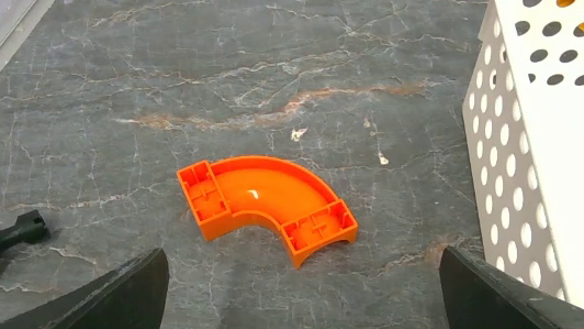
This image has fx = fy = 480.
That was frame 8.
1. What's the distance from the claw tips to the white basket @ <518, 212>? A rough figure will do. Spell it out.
eight centimetres
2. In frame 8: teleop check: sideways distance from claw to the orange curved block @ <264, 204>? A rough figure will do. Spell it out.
two centimetres left
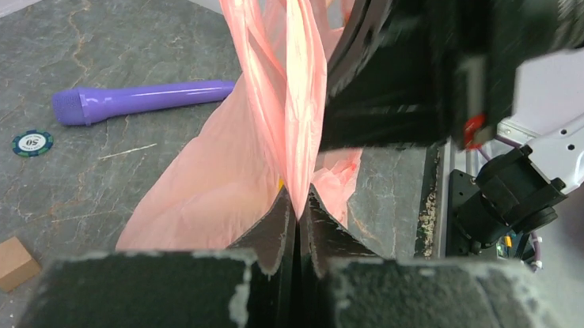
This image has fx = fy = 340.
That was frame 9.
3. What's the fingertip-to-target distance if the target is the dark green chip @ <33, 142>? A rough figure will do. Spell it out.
forty-one centimetres
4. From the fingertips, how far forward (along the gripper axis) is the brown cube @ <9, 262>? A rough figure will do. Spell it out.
three centimetres
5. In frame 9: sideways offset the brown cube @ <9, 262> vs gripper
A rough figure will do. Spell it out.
twenty-six centimetres left
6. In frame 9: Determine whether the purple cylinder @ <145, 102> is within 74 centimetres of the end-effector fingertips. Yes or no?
yes
